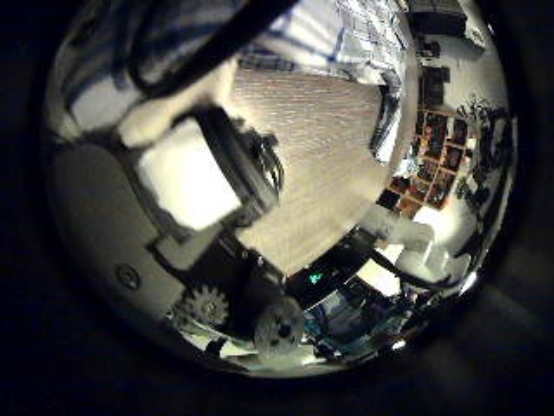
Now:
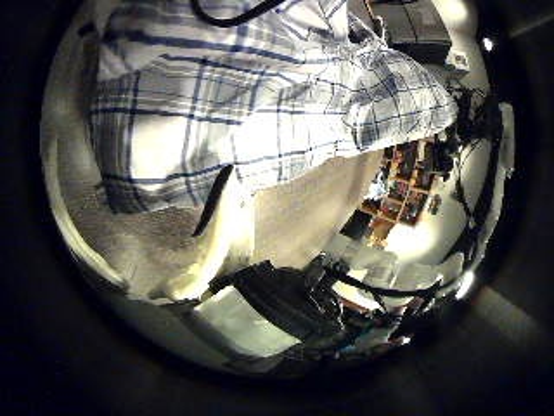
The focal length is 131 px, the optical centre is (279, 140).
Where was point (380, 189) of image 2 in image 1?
[410, 166]
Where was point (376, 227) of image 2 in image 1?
[403, 208]
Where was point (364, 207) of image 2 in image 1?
[392, 186]
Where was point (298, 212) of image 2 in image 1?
[348, 154]
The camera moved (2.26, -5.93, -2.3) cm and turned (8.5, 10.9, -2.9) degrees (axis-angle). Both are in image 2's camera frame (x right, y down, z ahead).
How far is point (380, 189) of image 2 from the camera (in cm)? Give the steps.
Same point in image 1: (410, 166)
Lens distortion: too large to triangulate
Depth ≈ 126.0 cm
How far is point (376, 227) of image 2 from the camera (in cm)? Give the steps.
Same point in image 1: (403, 208)
Lens distortion: too large to triangulate
Depth ≈ 174.0 cm
